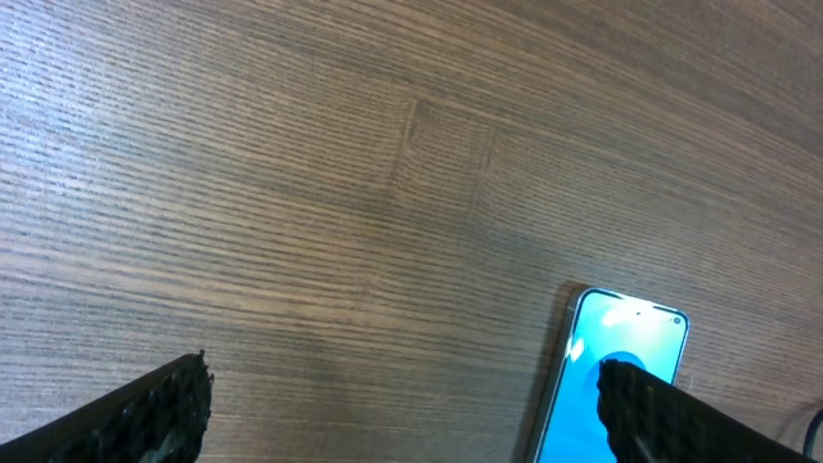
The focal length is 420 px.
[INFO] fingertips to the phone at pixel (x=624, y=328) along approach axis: 8.9 cm
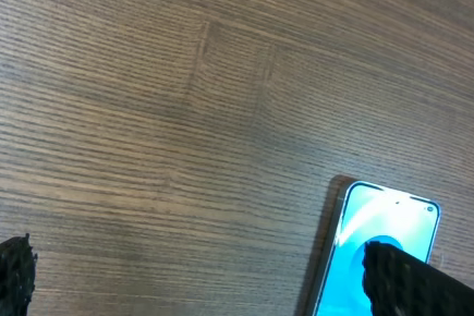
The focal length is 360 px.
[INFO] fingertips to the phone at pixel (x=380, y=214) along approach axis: 8.8 cm
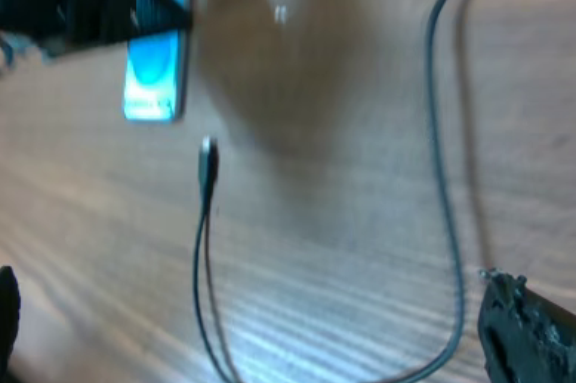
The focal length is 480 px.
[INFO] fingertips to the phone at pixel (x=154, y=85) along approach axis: 28.1 cm
